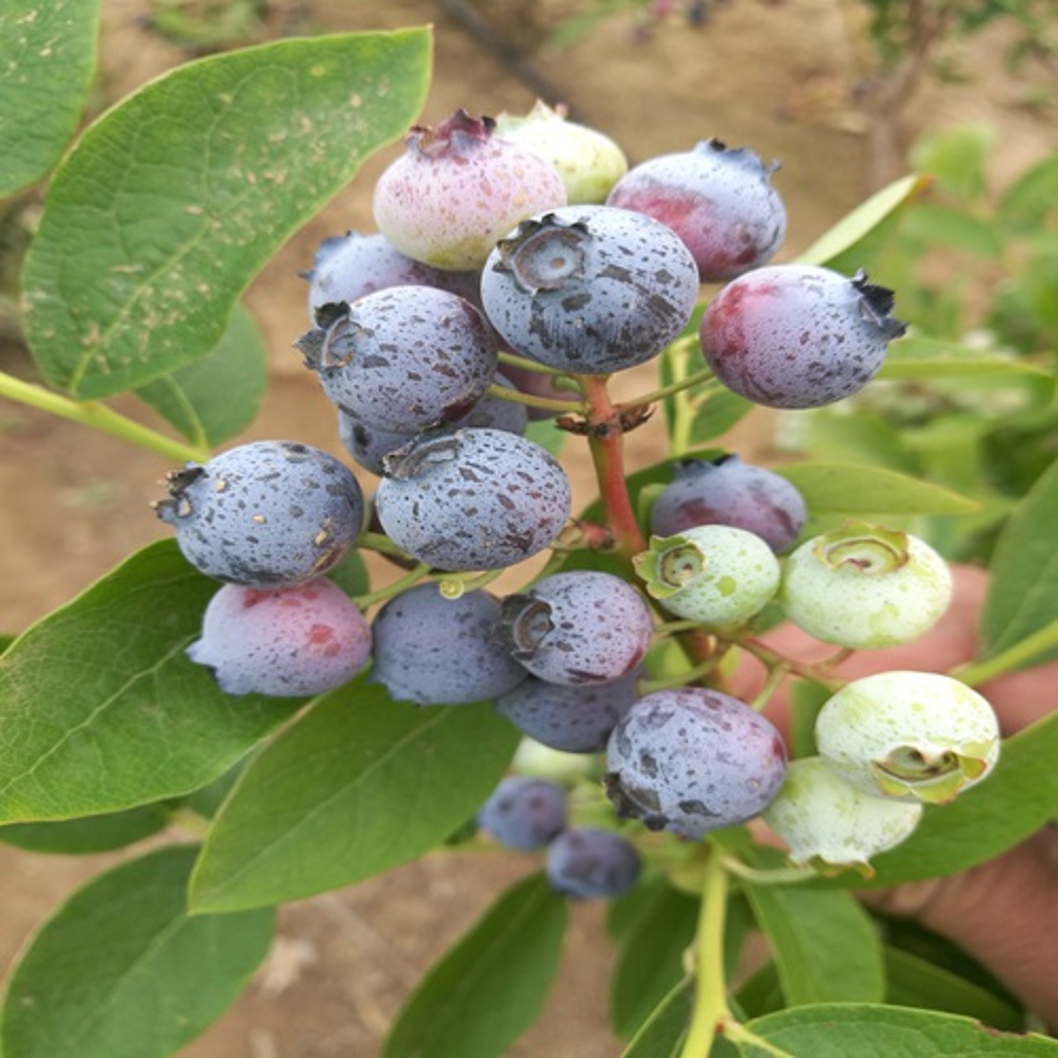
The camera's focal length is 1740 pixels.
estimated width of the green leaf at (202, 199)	18 millimetres
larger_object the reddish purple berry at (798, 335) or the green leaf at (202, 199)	the green leaf
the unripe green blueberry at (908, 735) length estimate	14 millimetres
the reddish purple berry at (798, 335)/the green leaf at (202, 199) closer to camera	the reddish purple berry
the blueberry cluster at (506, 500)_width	57 millimetres
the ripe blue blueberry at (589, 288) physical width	15 millimetres
